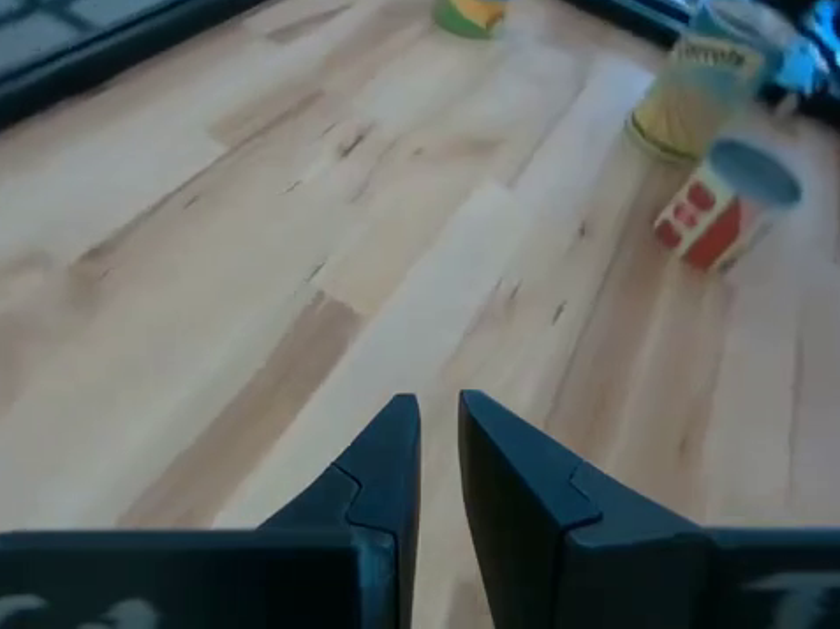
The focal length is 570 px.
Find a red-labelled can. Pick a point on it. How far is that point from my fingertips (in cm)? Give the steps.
Where the fingertips would meet: pixel (437, 417), depth ≈ 11.0 cm
Red-labelled can: pixel (740, 191), depth ≈ 33.0 cm
Forward = object depth − fingertip depth = 33.0 − 11.0 = 22.0 cm
Right of the fingertips ≈ 19.8 cm
Down from the fingertips ≈ -9.3 cm
Distance = √(forward² + right² + down²) = √(22.0² + 19.8² + (-9.3)²) = 31.0 cm
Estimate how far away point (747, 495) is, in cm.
27.4
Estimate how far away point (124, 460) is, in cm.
22.1
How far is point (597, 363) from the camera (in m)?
0.302
